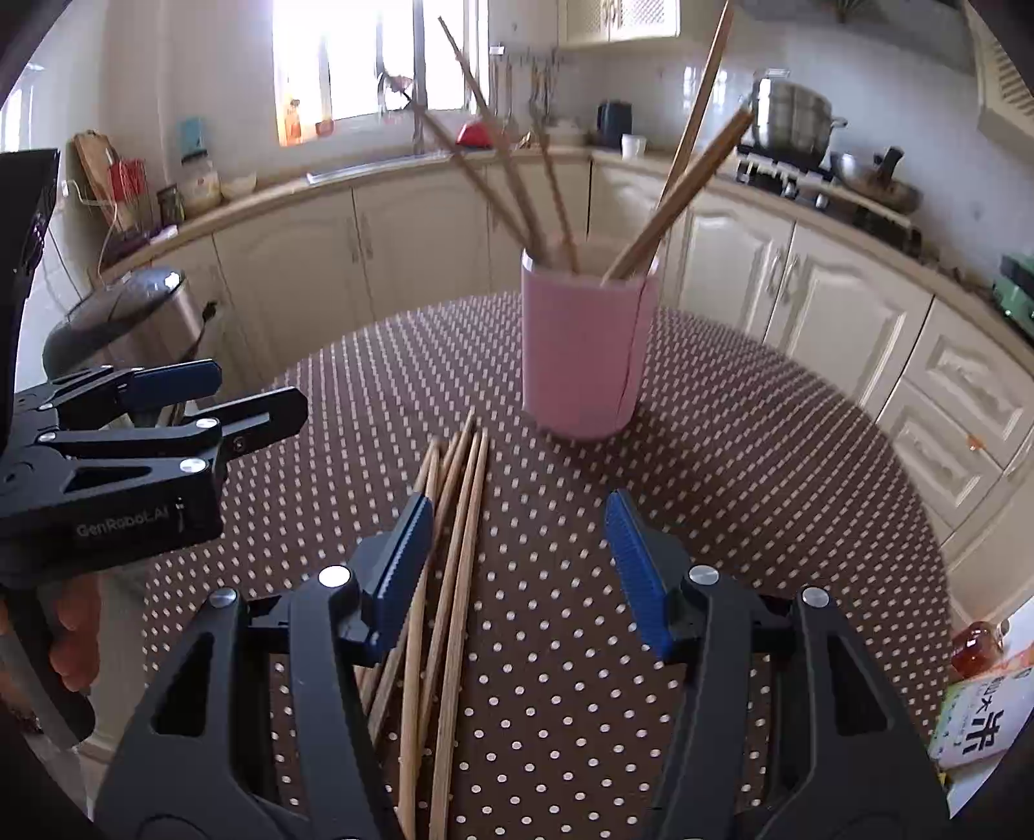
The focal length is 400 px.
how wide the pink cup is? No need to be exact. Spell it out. eight centimetres
